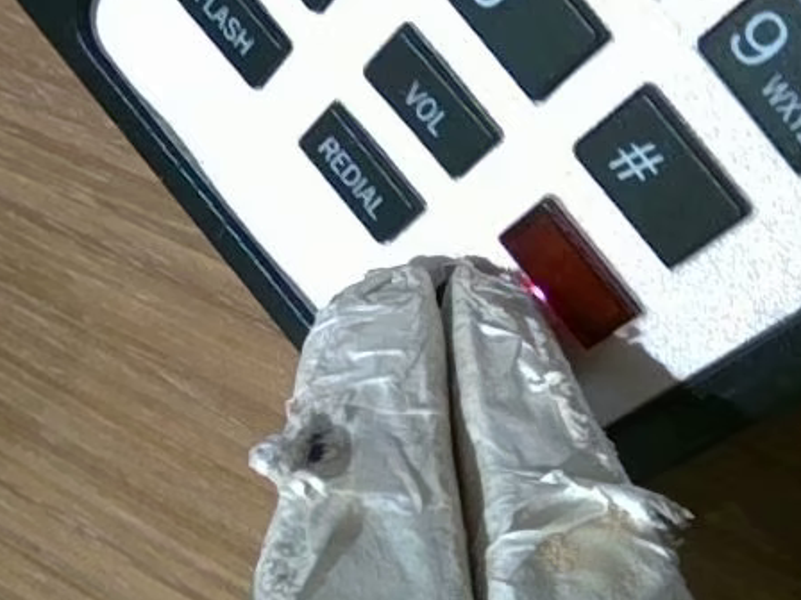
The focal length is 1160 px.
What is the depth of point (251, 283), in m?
0.134
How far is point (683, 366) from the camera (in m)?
0.110
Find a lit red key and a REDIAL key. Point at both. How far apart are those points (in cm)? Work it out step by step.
Lit red key: at (567, 274), depth ≈ 11.2 cm
REDIAL key: at (363, 172), depth ≈ 11.9 cm
Offset across the image ≈ 2.2 cm
Depth offset = 11.9 − 11.2 = 0.7 cm
Straight-line distance = √(offset across the image² + depth offset²) = √(2.2² + 0.7²) = 2.3 cm
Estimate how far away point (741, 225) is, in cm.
10.1
